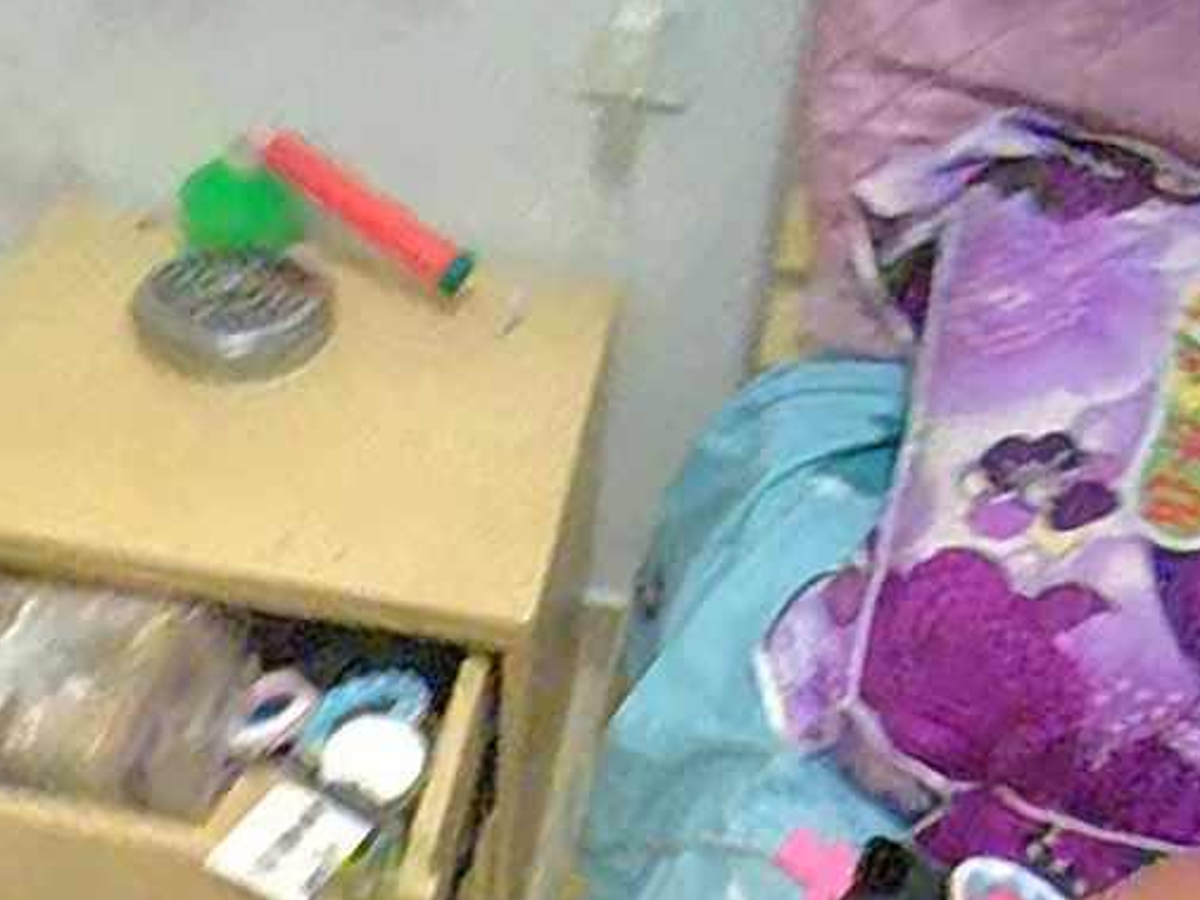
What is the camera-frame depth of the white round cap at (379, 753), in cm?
77.6
